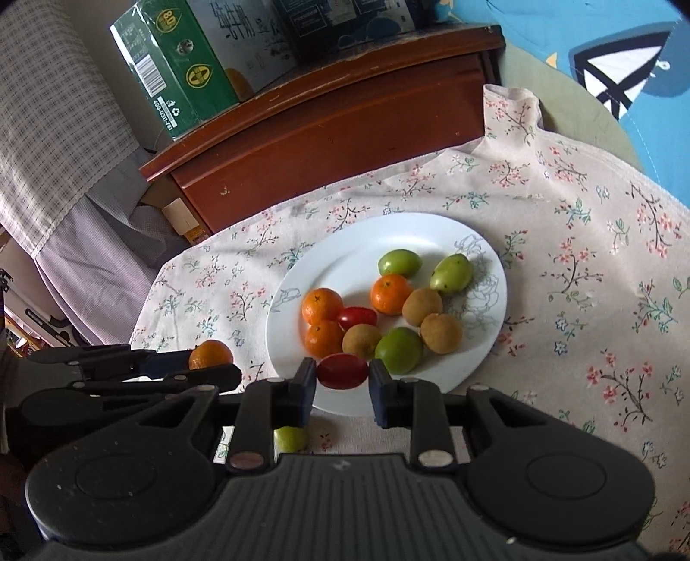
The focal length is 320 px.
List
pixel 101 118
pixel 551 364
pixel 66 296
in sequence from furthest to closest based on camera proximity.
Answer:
pixel 66 296 → pixel 101 118 → pixel 551 364

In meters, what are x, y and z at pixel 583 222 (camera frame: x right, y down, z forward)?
(0.227, -0.063, 0.230)

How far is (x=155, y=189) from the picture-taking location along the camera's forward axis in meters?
0.595

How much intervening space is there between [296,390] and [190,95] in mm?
363

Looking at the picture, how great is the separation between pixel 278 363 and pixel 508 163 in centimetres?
33.3

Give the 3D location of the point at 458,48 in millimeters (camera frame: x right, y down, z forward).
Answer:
(129, -264, 259)

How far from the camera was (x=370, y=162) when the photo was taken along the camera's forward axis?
15.18 inches

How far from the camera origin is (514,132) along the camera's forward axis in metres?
0.289

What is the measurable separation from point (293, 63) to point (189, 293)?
450mm

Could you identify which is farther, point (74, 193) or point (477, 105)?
point (74, 193)

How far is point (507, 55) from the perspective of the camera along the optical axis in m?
0.253

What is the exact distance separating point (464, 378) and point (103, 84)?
90.3 cm

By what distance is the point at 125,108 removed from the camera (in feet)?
1.875

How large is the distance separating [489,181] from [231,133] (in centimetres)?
30.4

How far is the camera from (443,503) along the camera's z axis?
1.72 inches

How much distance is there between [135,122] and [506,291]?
2.833 ft

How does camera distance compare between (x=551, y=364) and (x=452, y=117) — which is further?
(x=452, y=117)

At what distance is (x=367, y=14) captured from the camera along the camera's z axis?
38.4 cm

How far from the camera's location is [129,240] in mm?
532

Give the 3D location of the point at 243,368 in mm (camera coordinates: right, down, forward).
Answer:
(-88, 71, 276)

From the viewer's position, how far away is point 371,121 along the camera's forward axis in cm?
34.3

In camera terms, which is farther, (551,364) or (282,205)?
(282,205)

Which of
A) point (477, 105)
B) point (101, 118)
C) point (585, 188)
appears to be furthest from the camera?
point (101, 118)
